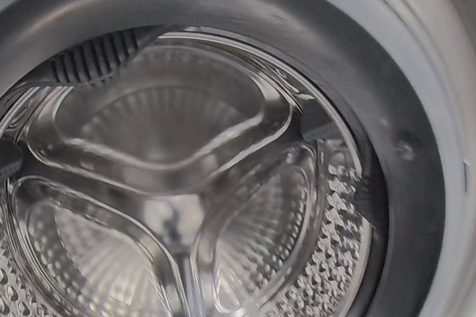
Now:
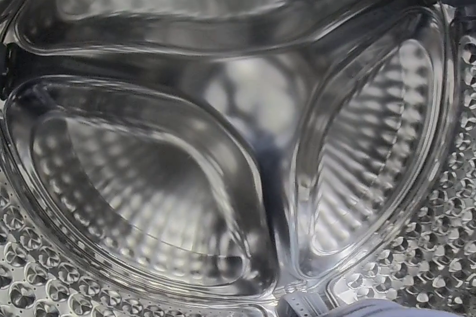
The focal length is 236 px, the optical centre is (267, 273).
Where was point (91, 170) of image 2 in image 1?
[69, 247]
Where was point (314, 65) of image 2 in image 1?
[212, 196]
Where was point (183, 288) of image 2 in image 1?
out of view
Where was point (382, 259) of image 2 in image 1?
out of view
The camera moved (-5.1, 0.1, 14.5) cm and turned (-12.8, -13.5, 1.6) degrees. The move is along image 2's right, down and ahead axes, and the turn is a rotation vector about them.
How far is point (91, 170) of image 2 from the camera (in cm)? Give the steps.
Same point in image 1: (69, 247)
Lens distortion: too large to triangulate
Depth ~ 18.9 cm
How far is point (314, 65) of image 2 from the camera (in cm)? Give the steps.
Same point in image 1: (212, 196)
Lens distortion: too large to triangulate
Depth ~ 16.5 cm
